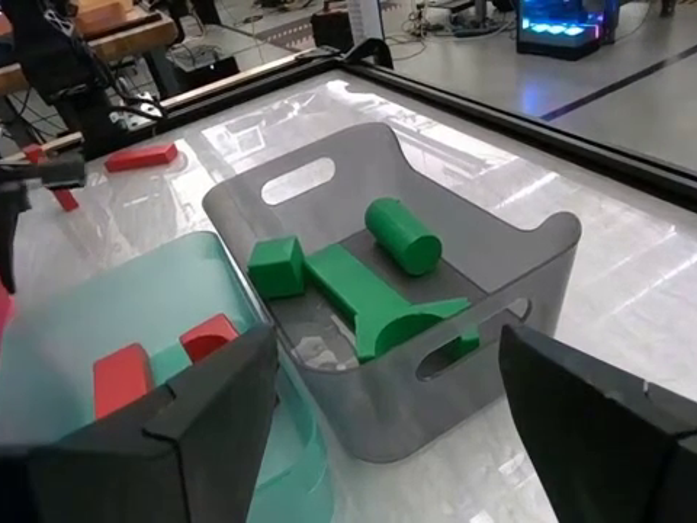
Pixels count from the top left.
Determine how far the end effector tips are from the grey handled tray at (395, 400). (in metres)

0.090 m

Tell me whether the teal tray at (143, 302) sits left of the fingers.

yes

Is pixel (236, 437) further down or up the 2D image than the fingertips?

down

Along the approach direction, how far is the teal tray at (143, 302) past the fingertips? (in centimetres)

17.0 cm

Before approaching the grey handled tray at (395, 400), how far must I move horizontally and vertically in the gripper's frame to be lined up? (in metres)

0.008 m right, 0.064 m down

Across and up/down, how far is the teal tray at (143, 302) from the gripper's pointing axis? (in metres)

0.140 m left, 0.073 m down

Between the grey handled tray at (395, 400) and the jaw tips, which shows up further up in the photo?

the jaw tips

